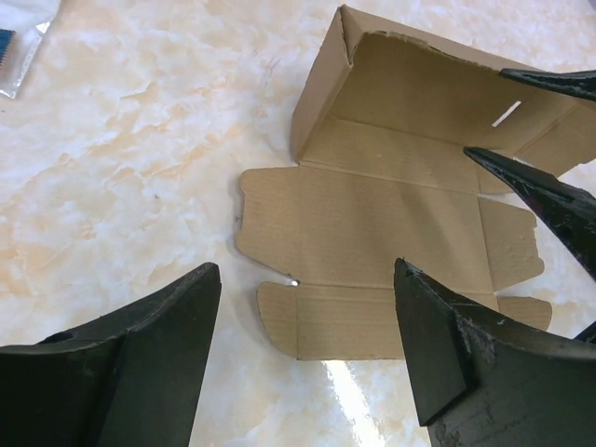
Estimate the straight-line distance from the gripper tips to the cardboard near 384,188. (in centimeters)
16.9 centimeters

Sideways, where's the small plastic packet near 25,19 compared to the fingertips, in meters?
Left 0.187 meters

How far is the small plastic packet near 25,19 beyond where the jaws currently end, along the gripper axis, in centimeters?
17.6 centimeters

